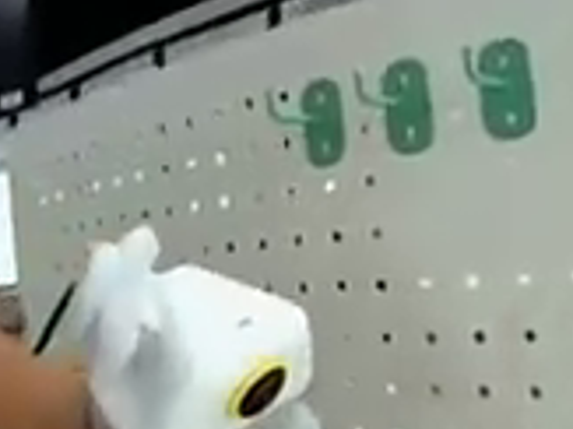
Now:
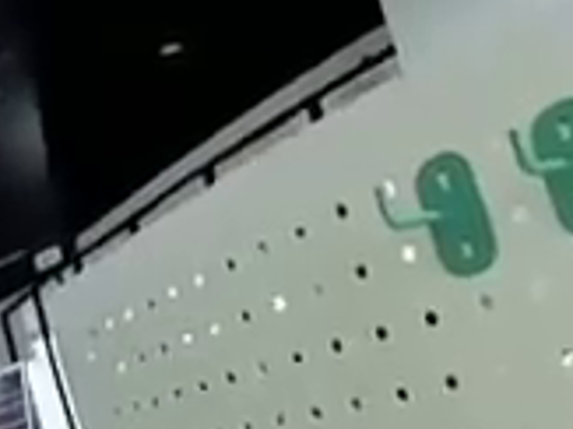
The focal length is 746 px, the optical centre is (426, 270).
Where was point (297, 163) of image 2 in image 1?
[225, 64]
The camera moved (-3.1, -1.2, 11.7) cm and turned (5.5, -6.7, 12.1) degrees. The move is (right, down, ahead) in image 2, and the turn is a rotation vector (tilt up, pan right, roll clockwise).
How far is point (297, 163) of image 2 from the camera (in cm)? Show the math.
Same point in image 1: (225, 64)
Lens distortion: too large to triangulate
Depth ≈ 31.0 cm
